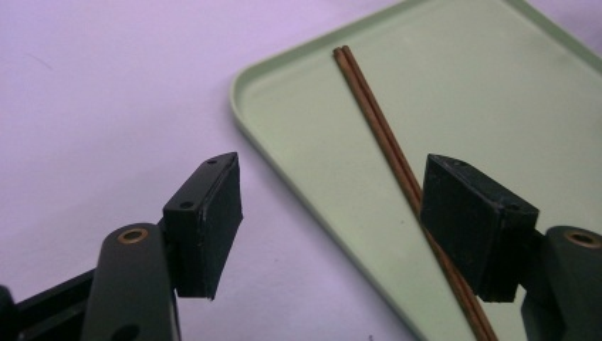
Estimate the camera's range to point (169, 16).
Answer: 9.1 inches.
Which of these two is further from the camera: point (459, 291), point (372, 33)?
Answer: Point (372, 33).
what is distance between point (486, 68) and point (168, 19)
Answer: 11.2 inches.
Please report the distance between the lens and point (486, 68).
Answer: 11.5 inches.
